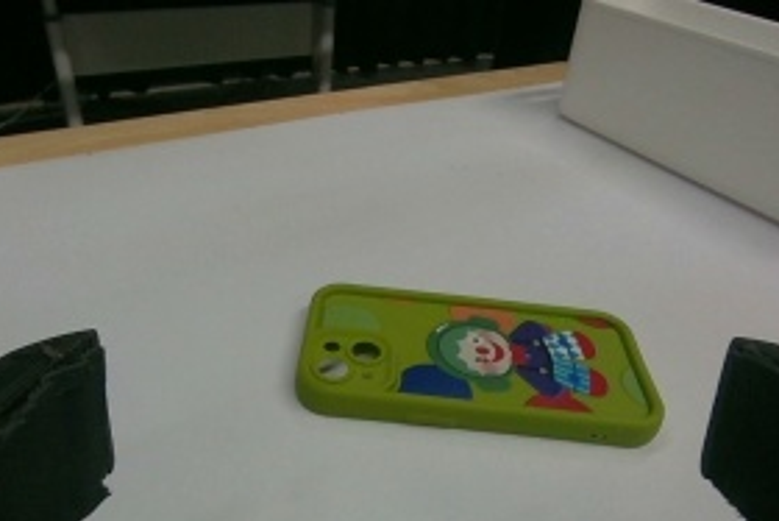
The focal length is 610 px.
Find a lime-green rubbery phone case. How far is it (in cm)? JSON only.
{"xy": [421, 358], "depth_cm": 25.8}
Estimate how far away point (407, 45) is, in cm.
250.4
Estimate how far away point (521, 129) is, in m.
0.495
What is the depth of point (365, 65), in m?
2.481
